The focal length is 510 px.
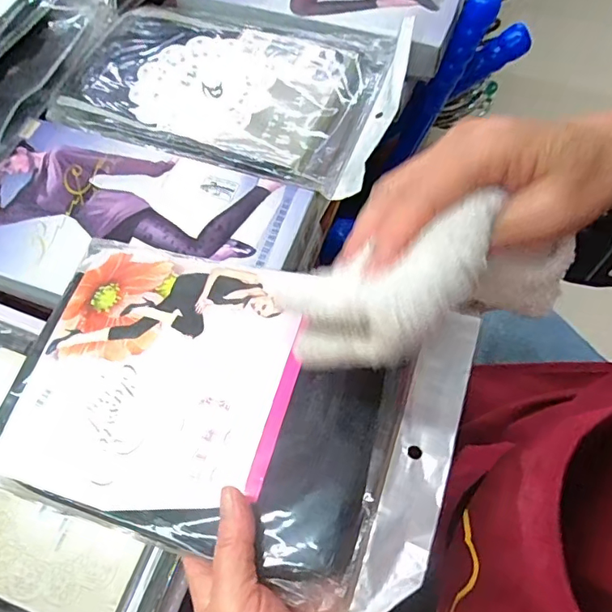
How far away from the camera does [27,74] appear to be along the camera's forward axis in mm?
461

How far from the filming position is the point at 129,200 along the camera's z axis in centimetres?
41.2

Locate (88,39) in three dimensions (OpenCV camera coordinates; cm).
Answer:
(-21.1, -25.7, 50.5)

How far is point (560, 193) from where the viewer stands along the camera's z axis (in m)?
0.231

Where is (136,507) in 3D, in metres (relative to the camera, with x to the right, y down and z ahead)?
(-0.094, 0.112, 0.270)

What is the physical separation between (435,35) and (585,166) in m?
0.320

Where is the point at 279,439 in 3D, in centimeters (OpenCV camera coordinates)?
(-1.5, 7.4, 27.4)

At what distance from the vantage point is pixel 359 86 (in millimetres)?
469

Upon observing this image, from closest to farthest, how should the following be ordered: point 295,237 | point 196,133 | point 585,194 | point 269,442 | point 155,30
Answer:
point 585,194, point 269,442, point 295,237, point 196,133, point 155,30

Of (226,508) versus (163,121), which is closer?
(226,508)

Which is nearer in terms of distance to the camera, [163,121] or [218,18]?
[163,121]

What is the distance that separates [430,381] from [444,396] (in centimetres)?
1.1

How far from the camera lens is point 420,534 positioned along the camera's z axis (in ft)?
0.812

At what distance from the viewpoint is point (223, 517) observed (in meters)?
0.240

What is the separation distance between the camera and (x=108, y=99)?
0.470 m

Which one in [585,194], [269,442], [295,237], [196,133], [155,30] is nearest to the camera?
[585,194]

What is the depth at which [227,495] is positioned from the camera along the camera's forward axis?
9.75 inches

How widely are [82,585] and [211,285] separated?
0.212m

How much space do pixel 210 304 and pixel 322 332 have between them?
128 mm

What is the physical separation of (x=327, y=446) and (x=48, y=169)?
335mm

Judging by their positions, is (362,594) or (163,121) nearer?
(362,594)

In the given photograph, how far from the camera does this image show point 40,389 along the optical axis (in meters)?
0.325

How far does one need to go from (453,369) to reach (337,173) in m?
0.202
